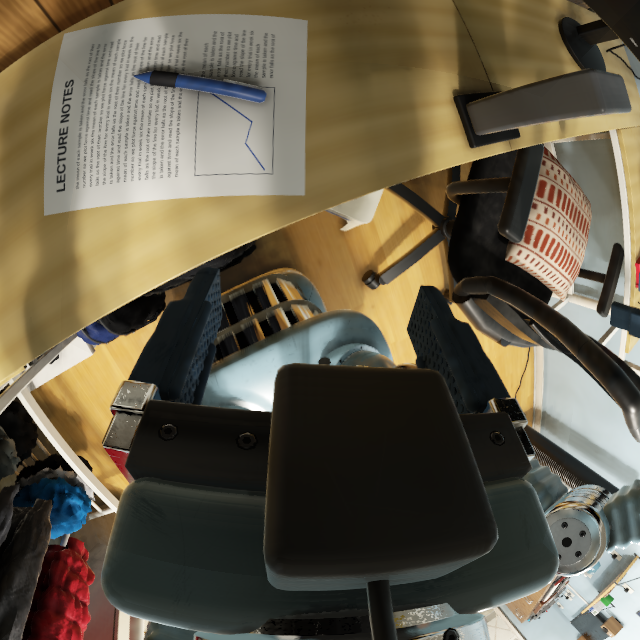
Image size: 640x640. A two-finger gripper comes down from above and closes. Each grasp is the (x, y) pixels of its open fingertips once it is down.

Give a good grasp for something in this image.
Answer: [[193, 101], [203, 71]]

